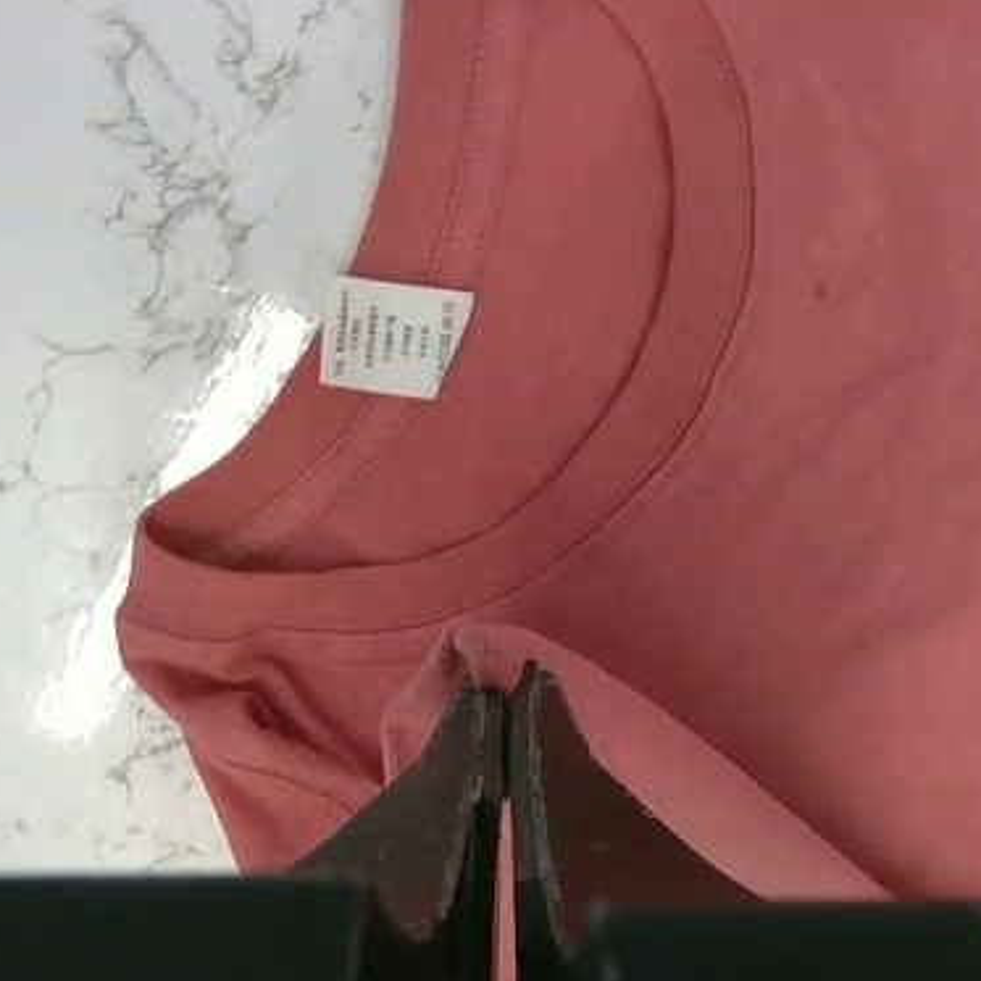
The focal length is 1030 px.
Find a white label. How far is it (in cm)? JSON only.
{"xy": [390, 335], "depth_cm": 24.6}
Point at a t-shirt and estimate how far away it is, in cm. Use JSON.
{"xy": [882, 432], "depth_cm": 26.9}
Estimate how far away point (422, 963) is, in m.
0.044
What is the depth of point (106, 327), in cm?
24.3
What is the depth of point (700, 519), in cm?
26.9
